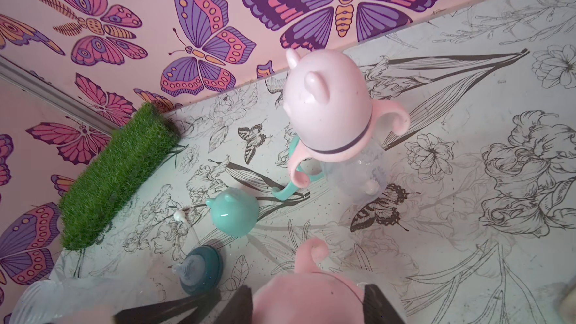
In the wrist camera's image, what's the vertical gap between the pink bottle seen at (x=331, y=110) and the gripper's pointing direction?
up by 57 mm

Distance from the jaw tips to the pink bottle seen at (x=331, y=110) along the approach axis?
91 mm

You're trying to reach the pink bottle seen at (x=331, y=110). Move left or right?
right

